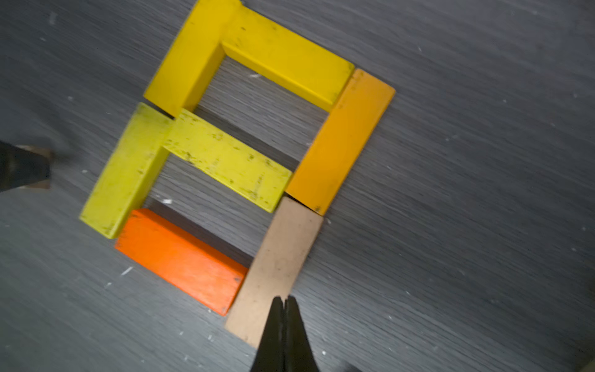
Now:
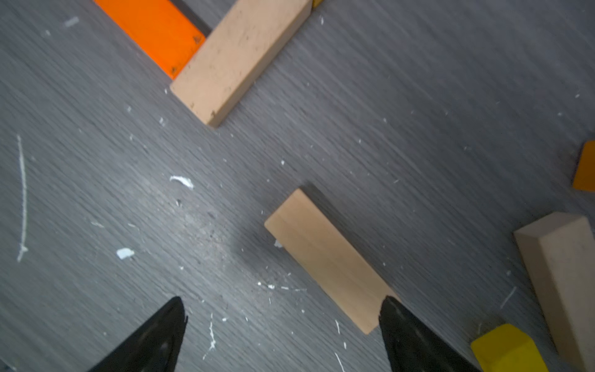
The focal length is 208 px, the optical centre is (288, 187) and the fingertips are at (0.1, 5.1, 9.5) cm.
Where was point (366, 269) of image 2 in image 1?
out of view
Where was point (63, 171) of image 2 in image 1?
out of view
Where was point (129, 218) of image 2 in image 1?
out of view
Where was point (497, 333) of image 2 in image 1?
out of view
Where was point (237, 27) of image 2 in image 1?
[268, 263]
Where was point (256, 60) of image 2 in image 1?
[290, 285]
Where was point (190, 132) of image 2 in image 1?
[237, 346]
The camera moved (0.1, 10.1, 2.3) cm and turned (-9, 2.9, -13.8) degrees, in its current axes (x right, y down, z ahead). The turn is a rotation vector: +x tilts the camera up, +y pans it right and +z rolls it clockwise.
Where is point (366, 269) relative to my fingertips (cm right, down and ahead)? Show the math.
Same point in image 1: out of view, so can't triangulate
Depth by eye ≈ 12.1 cm
Right of the camera ≈ 4.5 cm
Down from the camera ≈ 4.5 cm
From the fingertips = (right, down, depth) - fingertips = (4.5, 4.5, 12.1) - (0.1, 5.1, 9.5) = (4.4, -0.6, 2.6) cm
Would closing now pinch that exact spot? no
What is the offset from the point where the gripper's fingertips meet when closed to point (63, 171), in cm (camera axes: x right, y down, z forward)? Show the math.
Same point in image 1: out of view, so can't triangulate
Depth by eye ≈ 13.9 cm
Right of the camera = (x - centre x) · depth / focal length = (63 - 288) · 13.9 / 208 = -15.0 cm
Down from the camera = (y - centre y) · depth / focal length = (171 - 187) · 13.9 / 208 = -1.1 cm
From the fingertips = (right, down, depth) - fingertips = (-15.0, -1.1, 13.9) - (0.1, 5.1, 9.5) = (-15.1, -6.2, 4.4) cm
Would closing now pinch that exact spot? no
